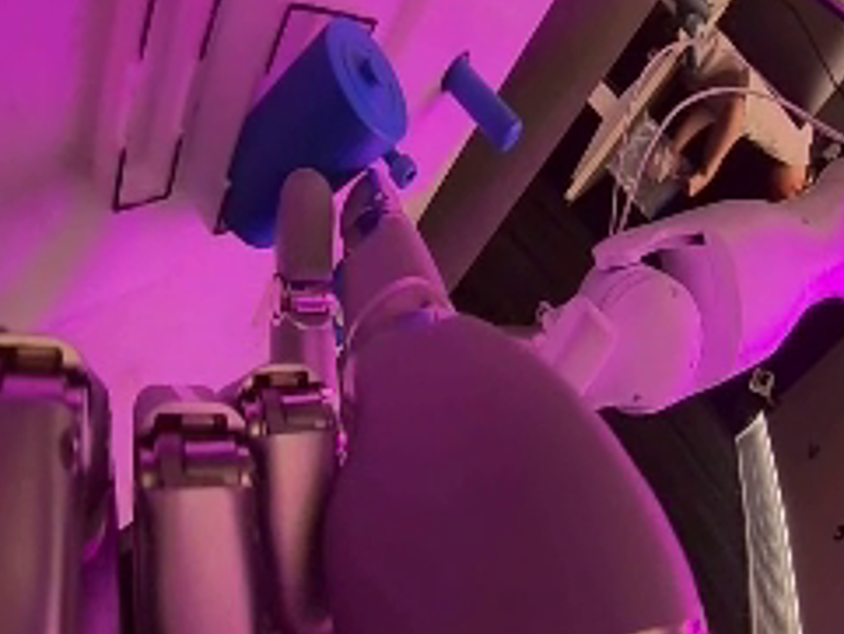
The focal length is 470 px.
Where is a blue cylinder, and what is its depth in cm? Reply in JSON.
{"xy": [341, 103], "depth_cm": 11.2}
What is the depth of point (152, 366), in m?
0.206
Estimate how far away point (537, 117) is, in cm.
44.7
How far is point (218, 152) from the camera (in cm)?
12.5
